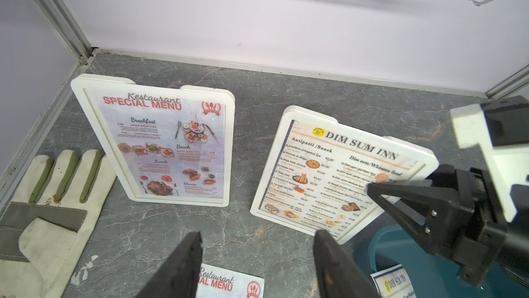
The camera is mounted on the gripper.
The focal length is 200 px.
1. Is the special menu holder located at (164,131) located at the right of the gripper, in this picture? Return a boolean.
false
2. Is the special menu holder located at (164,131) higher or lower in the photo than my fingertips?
higher
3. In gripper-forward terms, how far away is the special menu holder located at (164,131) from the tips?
15.4 cm
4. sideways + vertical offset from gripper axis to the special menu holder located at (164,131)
10.7 cm left; 2.3 cm down
